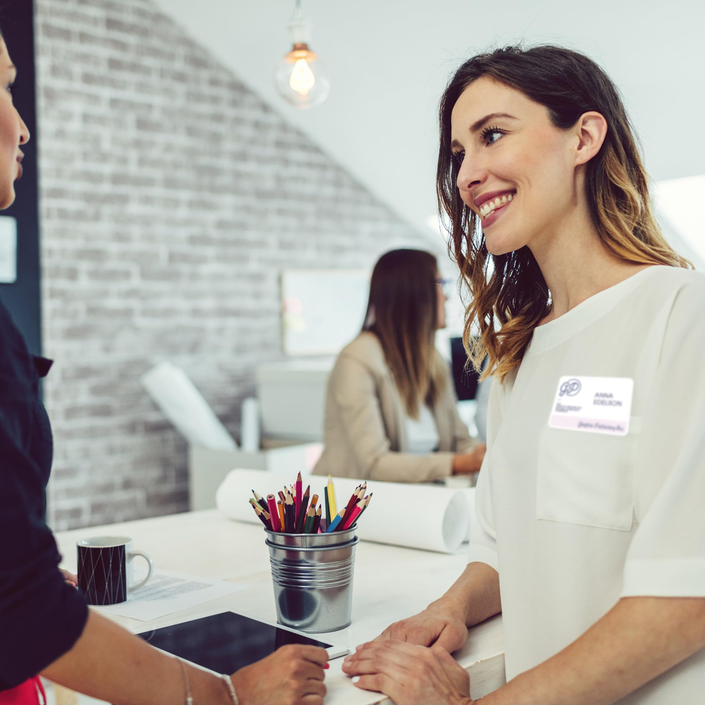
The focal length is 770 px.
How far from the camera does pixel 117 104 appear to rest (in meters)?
4.09

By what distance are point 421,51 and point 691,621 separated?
137 inches

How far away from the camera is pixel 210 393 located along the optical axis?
4.43 metres

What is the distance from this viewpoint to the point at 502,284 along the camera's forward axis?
4.38 feet

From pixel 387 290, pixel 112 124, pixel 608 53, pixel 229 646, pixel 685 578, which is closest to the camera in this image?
pixel 685 578

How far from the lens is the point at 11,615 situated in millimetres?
667

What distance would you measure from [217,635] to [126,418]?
320 cm

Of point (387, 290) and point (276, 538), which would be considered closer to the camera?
point (276, 538)

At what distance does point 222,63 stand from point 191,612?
13.1 feet

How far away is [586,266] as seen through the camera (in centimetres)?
108

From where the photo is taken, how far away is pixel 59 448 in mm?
3854

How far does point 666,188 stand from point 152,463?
311 cm

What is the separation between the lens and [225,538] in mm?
1645

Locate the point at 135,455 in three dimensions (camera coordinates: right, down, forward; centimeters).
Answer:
(-116, 55, 411)

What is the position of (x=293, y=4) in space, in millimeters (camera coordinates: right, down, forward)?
(-298, -1761, 3898)

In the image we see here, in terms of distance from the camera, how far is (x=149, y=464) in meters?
4.17

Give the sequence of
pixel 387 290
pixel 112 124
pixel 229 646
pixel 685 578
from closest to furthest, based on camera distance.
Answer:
pixel 685 578 → pixel 229 646 → pixel 387 290 → pixel 112 124

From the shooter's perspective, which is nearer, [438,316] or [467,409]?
[438,316]

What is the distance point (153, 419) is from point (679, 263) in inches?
138

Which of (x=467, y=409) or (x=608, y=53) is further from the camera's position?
(x=467, y=409)

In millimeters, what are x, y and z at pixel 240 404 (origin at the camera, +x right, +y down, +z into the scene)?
(-660, 306, 4566)

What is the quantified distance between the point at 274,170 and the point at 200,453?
5.90ft

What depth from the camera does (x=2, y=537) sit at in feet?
2.19
